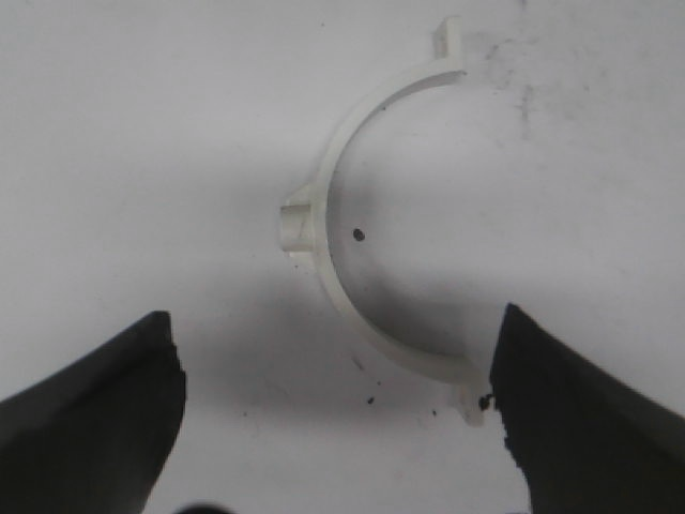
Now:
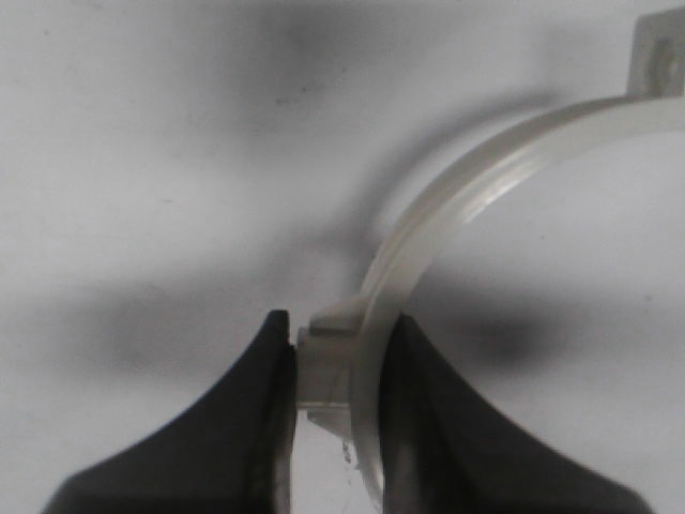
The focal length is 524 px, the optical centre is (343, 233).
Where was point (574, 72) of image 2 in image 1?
out of view
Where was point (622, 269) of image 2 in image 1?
out of view
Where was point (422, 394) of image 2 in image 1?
on the gripper
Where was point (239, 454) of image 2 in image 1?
on the gripper
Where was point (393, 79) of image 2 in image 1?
out of view
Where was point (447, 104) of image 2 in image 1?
out of view
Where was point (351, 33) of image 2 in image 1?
out of view
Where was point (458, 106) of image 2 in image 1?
out of view
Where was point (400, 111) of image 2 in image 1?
out of view
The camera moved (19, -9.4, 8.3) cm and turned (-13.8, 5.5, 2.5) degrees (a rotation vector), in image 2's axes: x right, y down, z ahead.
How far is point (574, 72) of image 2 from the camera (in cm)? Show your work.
Match in image 1: out of view, so can't triangulate
Depth ≈ 13.9 cm
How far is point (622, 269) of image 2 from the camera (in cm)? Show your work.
Match in image 1: out of view, so can't triangulate
Depth ≈ 15.6 cm
